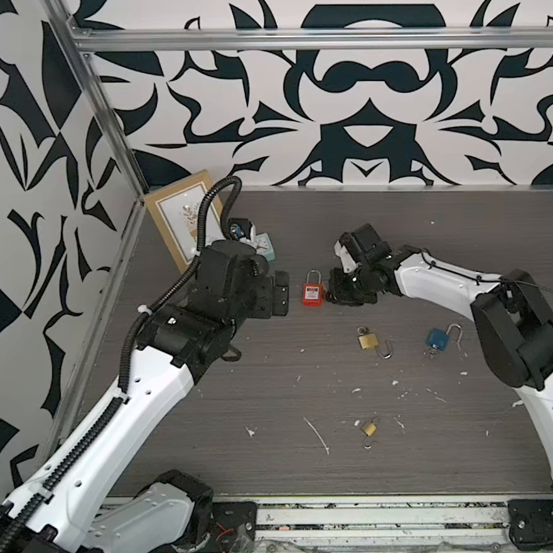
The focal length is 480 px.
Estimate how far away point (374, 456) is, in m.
0.83
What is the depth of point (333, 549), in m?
0.75
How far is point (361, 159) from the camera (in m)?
1.23
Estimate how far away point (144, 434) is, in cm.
48.1
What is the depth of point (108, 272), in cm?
112.9
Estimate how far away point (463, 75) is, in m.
1.04
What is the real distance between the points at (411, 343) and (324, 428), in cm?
23.8
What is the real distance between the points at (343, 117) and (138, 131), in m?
0.50
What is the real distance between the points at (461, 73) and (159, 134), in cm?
72.5
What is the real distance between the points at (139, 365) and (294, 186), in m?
0.83
